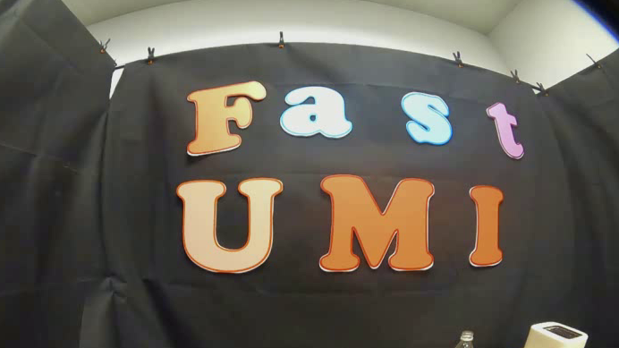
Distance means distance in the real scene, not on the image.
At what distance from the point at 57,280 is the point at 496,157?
1495 millimetres

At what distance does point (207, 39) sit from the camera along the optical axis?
1.125 metres

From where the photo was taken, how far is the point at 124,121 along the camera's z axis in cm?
86.9

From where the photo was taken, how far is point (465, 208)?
871 mm

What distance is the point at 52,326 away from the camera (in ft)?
1.219

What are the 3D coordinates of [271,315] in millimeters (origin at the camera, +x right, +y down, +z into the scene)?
(-101, 462, 729)

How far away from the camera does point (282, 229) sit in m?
0.806

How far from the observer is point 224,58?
1.005m

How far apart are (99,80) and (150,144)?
0.404 m

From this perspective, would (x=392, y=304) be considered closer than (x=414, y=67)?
Yes

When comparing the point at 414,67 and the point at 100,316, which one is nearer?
the point at 100,316

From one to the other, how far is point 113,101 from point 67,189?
1.576 feet

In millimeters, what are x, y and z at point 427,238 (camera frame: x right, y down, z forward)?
(376, 208, 829)

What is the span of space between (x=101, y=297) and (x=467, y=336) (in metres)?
1.025

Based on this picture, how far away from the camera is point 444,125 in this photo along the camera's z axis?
965 mm

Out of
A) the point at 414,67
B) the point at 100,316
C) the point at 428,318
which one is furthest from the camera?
the point at 414,67

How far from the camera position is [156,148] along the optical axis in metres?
0.866

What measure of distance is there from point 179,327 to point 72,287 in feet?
1.203

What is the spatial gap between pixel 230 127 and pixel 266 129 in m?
0.119

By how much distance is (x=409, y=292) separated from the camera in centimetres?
77.3

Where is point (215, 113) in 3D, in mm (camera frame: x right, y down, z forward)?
(-307, -246, 922)

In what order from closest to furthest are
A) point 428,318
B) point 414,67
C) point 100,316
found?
point 100,316 → point 428,318 → point 414,67

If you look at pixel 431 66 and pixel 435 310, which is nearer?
pixel 435 310
